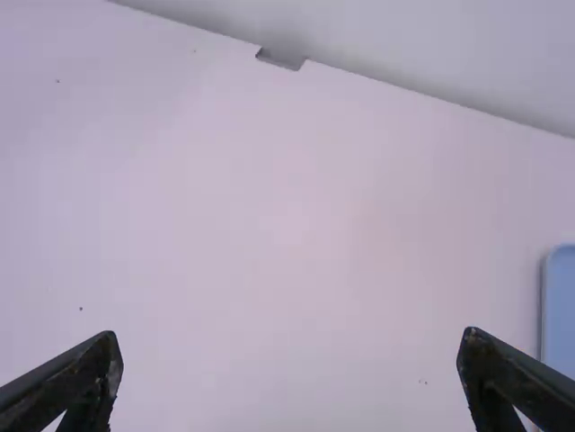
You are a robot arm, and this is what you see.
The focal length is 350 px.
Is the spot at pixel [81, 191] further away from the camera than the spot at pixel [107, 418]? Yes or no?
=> Yes.
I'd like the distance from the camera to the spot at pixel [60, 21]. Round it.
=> 19 inches.
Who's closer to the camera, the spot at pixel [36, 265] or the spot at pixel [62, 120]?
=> The spot at pixel [36, 265].
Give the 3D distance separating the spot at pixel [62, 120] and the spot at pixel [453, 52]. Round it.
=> 18 inches.
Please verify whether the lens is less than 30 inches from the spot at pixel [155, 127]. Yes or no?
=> Yes.
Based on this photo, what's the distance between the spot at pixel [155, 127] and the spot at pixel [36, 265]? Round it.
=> 7 inches.
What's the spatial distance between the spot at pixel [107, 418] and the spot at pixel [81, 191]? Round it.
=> 12 inches.
